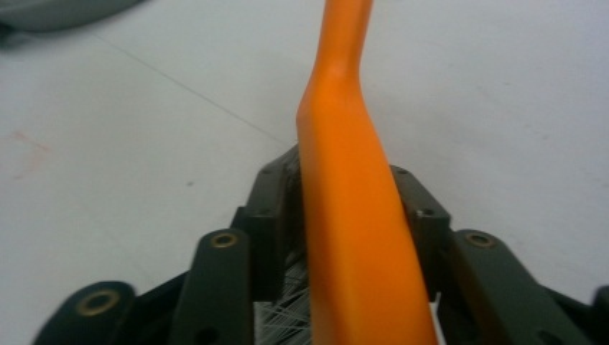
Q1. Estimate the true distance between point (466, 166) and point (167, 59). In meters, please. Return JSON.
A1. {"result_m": 0.209}

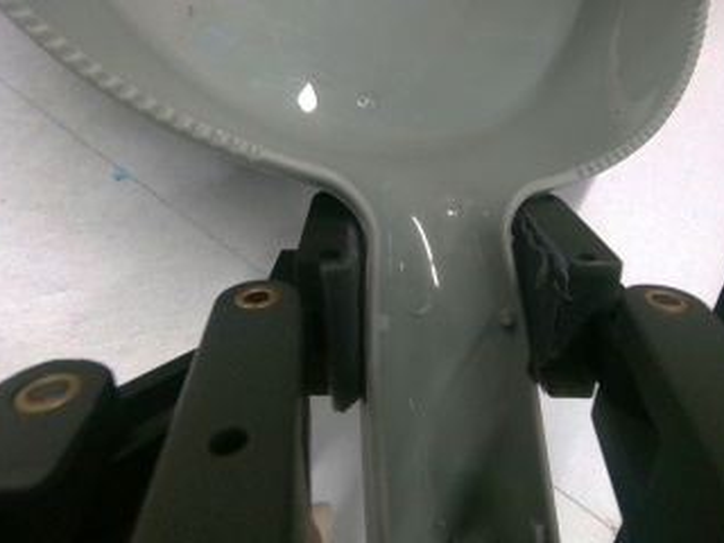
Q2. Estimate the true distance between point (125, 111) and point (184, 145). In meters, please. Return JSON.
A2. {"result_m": 0.014}

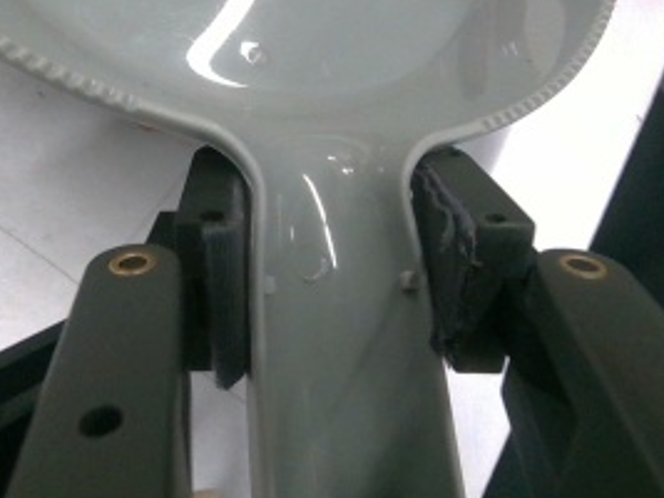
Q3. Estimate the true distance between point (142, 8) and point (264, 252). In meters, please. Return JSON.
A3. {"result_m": 0.059}

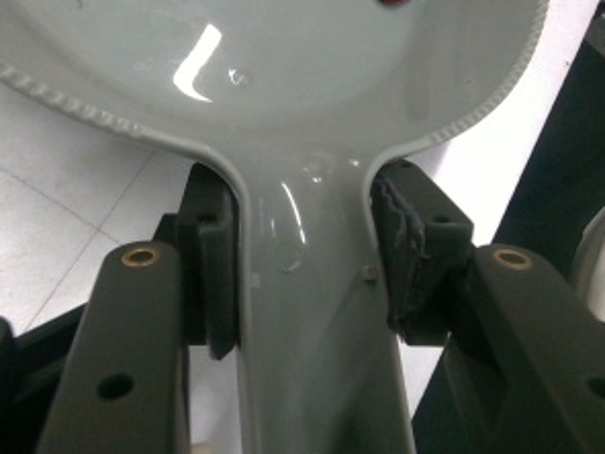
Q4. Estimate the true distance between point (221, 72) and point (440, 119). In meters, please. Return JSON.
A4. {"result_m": 0.057}

